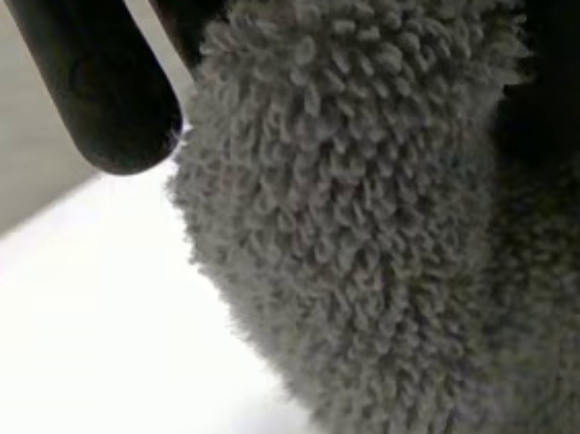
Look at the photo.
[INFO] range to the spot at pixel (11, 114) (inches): 23.1
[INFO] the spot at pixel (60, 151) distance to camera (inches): 23.9
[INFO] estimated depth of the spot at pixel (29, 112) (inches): 23.3
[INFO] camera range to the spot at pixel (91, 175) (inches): 24.3
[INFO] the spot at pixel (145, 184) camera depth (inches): 21.9
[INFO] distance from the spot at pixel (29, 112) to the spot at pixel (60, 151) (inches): 1.4
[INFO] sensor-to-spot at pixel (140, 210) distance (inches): 20.2
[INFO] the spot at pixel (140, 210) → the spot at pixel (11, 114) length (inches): 5.7
